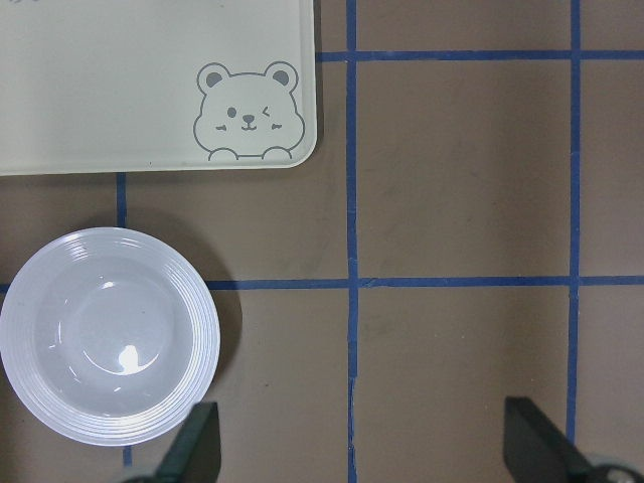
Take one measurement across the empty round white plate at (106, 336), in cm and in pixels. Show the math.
True size ≈ 22.4 cm
Edges: (110, 227), (110, 446)
Apparent size = 446 − 227 = 219 px
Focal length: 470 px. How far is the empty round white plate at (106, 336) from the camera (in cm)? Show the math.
Distance from the camera = focal length × true size / apparent size = 470 × 22.4 / 219 = 48.1 cm
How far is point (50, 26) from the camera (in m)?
0.48
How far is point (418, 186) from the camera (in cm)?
49.7
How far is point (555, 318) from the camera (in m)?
0.50
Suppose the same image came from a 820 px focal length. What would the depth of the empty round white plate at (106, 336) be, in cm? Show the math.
Distance from the camera = focal length × true size / apparent size = 820 × 22.4 / 219 = 83.9 cm
